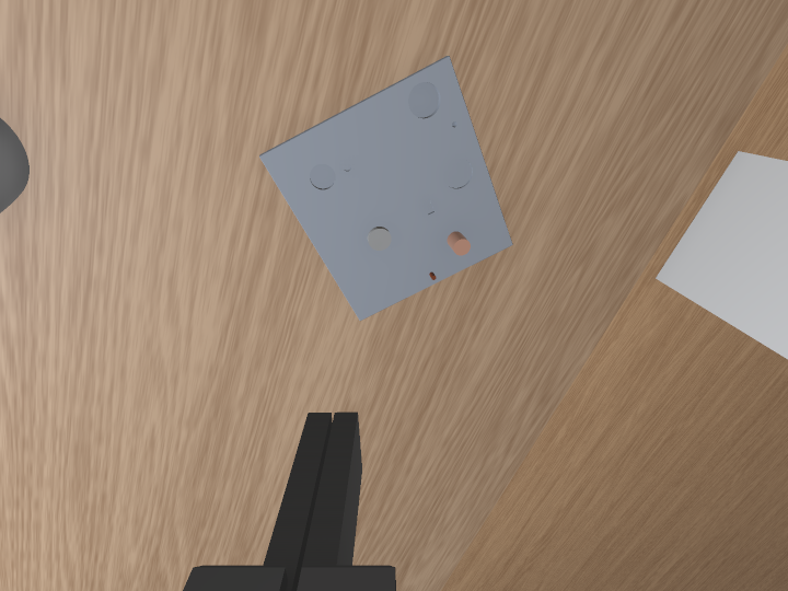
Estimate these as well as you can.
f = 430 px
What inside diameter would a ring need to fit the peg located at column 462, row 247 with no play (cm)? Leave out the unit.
2
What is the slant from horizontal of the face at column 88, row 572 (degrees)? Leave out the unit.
0
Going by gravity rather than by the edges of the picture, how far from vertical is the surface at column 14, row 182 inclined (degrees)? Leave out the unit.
6
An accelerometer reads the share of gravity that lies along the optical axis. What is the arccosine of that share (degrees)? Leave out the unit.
30
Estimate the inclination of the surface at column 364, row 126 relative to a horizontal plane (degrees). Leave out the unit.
0
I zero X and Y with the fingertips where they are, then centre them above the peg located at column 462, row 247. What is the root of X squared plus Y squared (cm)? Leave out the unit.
18
